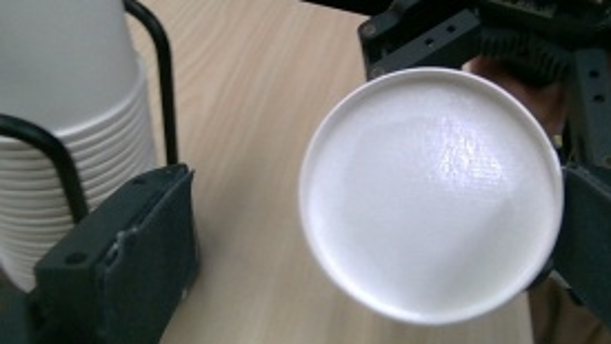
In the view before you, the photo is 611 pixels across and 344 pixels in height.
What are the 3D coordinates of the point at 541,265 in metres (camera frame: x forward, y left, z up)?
(0.090, -0.045, -0.018)

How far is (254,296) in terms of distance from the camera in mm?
254

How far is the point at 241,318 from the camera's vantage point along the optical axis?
0.244 metres

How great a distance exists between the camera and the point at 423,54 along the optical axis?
176mm

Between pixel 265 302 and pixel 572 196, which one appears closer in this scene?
pixel 572 196

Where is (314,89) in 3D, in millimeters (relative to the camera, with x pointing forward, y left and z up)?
(390, -8, 67)

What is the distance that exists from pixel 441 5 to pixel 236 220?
0.166 m

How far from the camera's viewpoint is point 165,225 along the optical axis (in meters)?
0.086

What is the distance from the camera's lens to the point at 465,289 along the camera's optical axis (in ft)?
0.313

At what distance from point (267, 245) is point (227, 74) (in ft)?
0.556

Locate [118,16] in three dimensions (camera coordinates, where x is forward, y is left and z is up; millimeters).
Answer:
(168, 64, 54)

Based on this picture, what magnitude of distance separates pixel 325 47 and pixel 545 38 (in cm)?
28.1

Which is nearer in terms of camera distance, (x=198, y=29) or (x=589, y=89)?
(x=589, y=89)

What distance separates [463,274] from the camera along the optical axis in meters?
0.096

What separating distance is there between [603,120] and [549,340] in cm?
23.2

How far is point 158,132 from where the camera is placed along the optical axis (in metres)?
0.333

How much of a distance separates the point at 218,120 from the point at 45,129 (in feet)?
0.671

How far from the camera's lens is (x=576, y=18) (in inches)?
6.52

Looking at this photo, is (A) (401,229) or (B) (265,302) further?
(B) (265,302)

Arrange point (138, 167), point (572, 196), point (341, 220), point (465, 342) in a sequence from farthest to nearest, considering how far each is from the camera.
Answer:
point (465, 342), point (138, 167), point (341, 220), point (572, 196)

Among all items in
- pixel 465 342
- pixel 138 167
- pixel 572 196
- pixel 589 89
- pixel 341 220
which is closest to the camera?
pixel 572 196

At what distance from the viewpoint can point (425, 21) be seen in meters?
0.195
